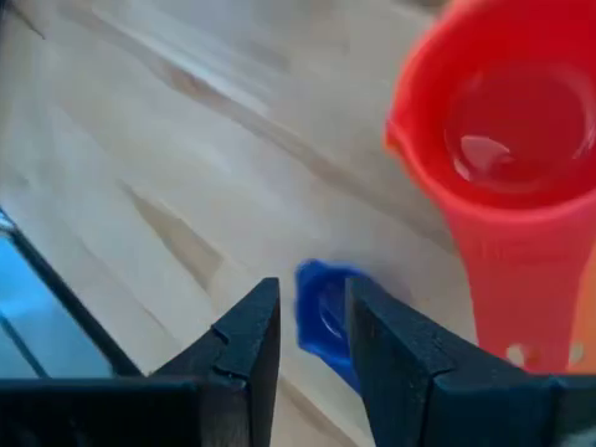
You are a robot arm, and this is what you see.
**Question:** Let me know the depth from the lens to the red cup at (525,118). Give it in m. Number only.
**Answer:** 0.170

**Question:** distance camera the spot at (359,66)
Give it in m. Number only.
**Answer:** 0.222

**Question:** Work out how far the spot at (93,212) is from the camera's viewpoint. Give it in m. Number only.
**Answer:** 0.340

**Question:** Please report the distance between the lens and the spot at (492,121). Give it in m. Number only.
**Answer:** 0.176

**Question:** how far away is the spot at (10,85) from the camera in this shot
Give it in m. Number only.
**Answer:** 0.392

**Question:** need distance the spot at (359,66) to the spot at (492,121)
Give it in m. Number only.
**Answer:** 0.079

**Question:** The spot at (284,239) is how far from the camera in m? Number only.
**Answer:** 0.251

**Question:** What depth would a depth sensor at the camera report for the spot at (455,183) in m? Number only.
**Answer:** 0.170

